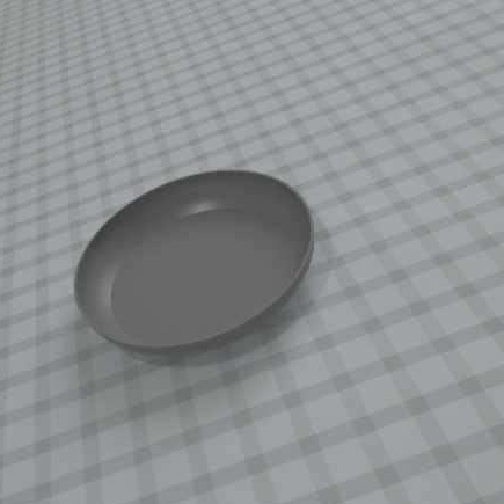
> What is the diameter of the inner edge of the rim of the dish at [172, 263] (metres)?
0.101
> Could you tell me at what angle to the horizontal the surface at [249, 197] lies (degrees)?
45
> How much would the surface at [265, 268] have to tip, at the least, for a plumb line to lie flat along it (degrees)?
90
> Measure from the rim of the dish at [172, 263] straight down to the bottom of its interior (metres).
0.015
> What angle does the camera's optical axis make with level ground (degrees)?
42
